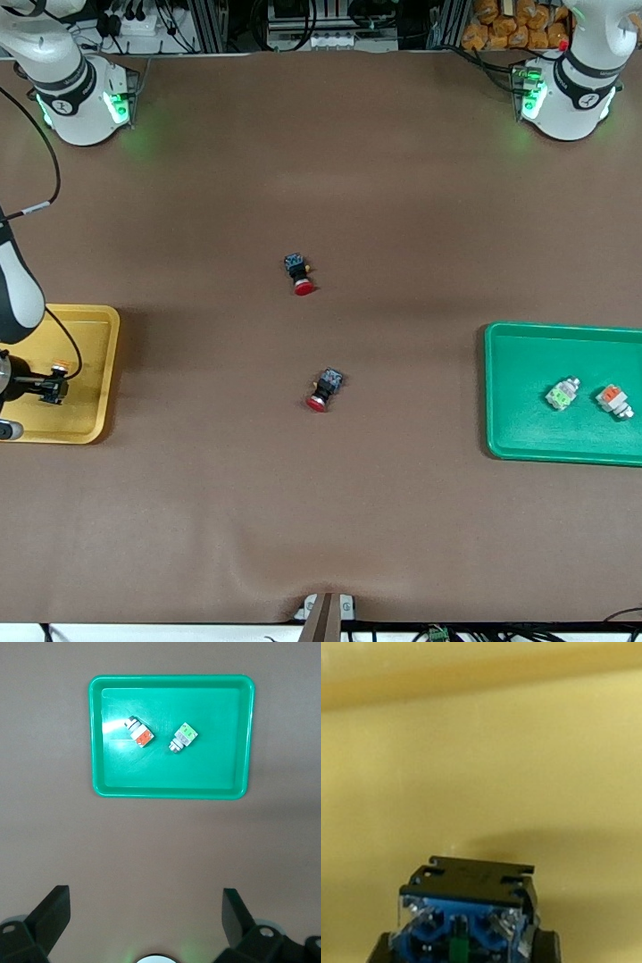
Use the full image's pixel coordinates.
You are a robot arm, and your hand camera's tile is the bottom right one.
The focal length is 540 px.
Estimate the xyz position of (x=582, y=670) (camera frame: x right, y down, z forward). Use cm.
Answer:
(2.9, -3.8, 15.3)

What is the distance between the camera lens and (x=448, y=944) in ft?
0.461

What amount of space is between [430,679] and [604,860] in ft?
0.262

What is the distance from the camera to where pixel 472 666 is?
14.1cm

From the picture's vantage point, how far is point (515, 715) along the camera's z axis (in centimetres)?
16.3

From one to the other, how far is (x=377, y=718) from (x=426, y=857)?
49 millimetres

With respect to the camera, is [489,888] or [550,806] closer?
[489,888]

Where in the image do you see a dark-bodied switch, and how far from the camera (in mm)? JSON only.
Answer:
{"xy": [466, 932], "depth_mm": 139}

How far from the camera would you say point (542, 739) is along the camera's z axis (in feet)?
0.539

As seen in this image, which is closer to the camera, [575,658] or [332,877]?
[575,658]

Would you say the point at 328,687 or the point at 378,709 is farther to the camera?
the point at 378,709

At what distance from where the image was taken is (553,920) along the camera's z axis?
18.3cm

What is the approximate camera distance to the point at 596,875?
0.176 metres

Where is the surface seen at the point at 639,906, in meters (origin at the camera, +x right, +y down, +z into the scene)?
(0.052, 0.034, 0.178)

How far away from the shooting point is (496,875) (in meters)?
0.152

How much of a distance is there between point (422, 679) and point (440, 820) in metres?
0.049

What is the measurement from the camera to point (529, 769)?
16.8cm

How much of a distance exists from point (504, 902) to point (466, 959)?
17mm
